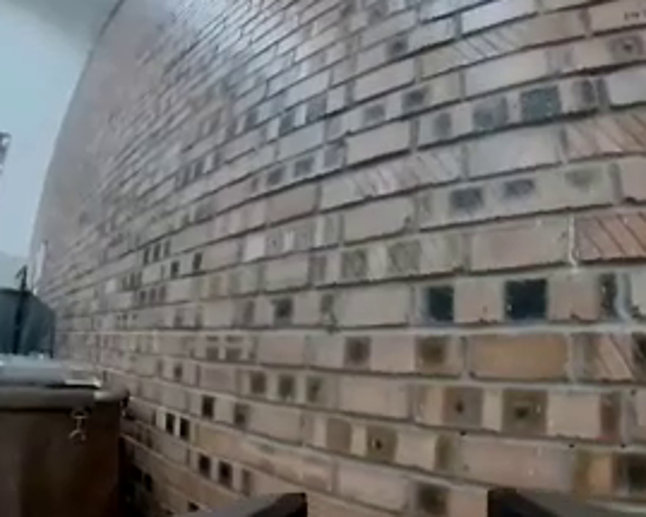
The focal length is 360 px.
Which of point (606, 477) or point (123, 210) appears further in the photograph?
point (123, 210)

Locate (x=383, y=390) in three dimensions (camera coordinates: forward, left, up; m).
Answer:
(0.435, -0.073, -0.168)

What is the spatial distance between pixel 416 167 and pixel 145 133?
1.192m

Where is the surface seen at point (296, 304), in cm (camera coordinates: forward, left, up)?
(57.2, 4.2, -7.1)

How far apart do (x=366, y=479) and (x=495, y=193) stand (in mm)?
399

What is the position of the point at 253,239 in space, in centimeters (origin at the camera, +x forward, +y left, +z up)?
(68.6, 13.0, 3.7)

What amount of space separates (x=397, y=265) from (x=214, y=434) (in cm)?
49.2

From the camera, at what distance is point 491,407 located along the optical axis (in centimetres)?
33.9

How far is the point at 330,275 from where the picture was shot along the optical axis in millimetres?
536

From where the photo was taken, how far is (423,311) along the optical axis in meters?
0.423

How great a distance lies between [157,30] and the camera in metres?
1.716

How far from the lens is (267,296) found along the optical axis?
0.623 m

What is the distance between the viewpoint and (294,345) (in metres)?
0.557

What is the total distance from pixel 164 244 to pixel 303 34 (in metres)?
0.610

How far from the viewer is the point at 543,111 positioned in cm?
37.3

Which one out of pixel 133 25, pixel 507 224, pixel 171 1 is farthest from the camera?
pixel 133 25

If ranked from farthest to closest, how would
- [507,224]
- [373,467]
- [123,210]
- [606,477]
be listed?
1. [123,210]
2. [373,467]
3. [507,224]
4. [606,477]

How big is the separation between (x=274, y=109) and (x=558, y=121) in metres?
0.548

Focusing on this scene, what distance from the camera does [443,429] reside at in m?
0.371

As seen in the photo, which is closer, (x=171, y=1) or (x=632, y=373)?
(x=632, y=373)

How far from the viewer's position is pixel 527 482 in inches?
11.44

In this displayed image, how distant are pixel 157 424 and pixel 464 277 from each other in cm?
81.7

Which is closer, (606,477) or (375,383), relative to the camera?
(606,477)
